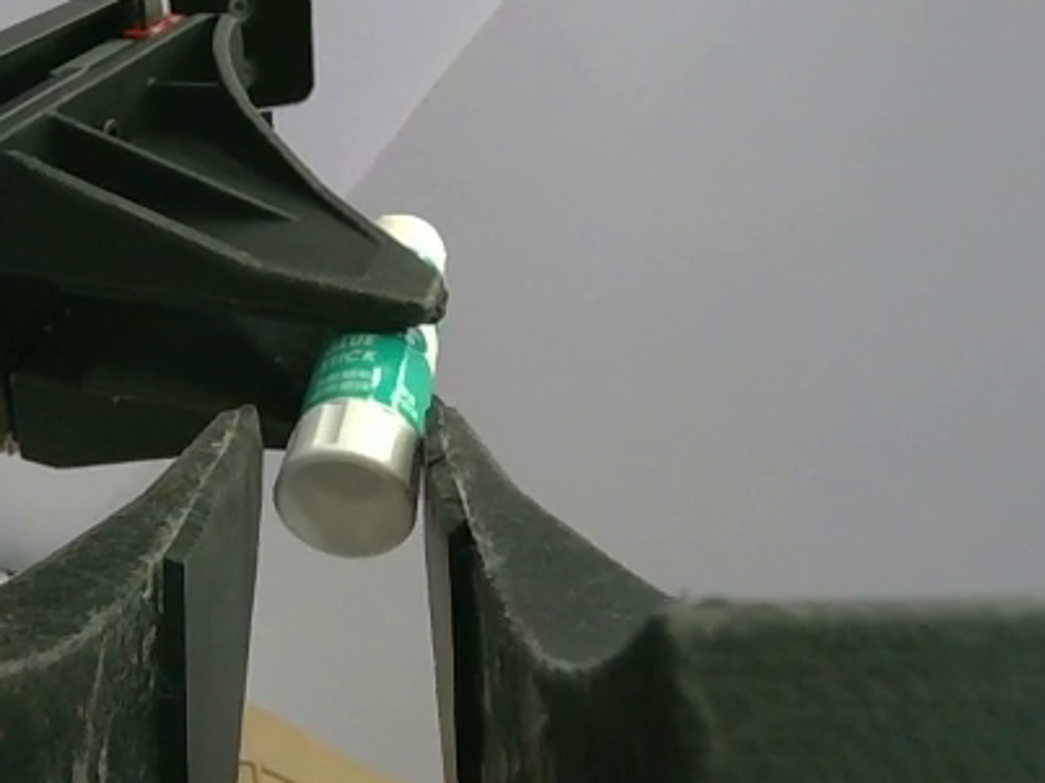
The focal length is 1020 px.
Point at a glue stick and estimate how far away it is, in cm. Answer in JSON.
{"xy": [348, 501], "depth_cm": 13.8}
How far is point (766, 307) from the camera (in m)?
0.655
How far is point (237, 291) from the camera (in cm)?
16.4
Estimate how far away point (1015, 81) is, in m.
0.609
